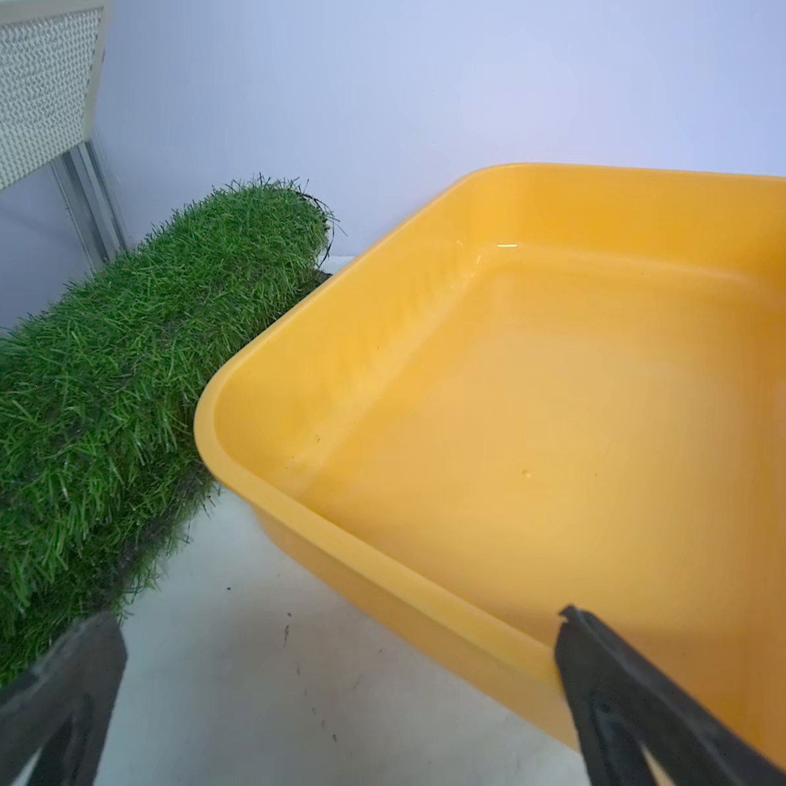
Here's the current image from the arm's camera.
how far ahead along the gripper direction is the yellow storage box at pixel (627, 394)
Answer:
6.8 inches
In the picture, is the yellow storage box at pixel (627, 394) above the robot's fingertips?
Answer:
yes
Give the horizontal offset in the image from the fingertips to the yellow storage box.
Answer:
right: 6.6 inches
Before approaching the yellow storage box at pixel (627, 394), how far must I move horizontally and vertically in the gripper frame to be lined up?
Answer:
right: 6.6 inches, down: 1.4 inches
